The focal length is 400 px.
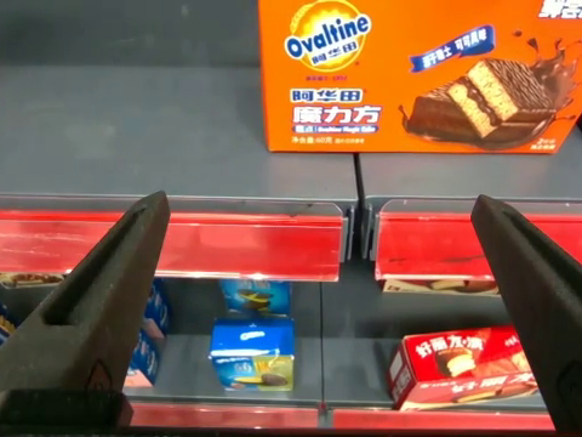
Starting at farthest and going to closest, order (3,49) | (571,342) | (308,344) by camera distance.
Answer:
(308,344) > (3,49) > (571,342)

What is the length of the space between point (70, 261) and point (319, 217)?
147 mm

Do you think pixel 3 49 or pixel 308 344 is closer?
pixel 3 49

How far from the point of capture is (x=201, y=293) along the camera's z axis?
2.089 feet

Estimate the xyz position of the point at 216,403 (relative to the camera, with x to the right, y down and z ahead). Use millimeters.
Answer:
(-102, 253, 543)

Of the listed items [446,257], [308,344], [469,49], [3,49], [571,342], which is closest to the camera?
[571,342]

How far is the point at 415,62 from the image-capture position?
19.1 cm

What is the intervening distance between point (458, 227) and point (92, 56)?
30.3 centimetres

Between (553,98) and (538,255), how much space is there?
0.497 ft

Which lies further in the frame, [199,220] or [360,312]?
[360,312]

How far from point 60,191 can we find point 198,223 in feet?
0.279

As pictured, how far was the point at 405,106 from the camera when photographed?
0.210 meters

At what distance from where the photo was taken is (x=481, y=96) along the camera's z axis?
0.671 ft

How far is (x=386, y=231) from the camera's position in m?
0.214

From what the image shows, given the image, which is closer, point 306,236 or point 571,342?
point 571,342

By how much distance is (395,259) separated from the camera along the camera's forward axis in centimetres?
22.3

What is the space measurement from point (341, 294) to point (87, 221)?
0.471 meters

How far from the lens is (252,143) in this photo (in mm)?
245

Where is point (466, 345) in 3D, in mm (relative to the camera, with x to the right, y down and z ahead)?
(206, 149, 462)

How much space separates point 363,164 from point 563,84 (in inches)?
4.24

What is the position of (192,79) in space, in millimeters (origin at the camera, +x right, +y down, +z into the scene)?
(-73, -102, 293)

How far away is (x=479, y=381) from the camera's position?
45.5cm

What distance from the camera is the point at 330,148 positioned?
0.233 m
